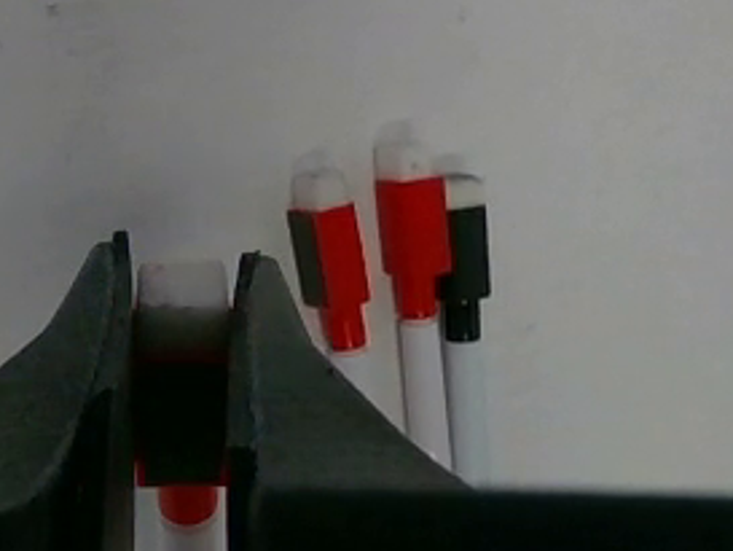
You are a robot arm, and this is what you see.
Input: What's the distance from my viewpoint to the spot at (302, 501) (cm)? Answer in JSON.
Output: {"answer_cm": 4.1}
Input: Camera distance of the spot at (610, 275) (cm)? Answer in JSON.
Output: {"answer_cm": 30.0}
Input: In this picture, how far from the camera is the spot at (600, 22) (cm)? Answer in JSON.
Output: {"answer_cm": 28.9}
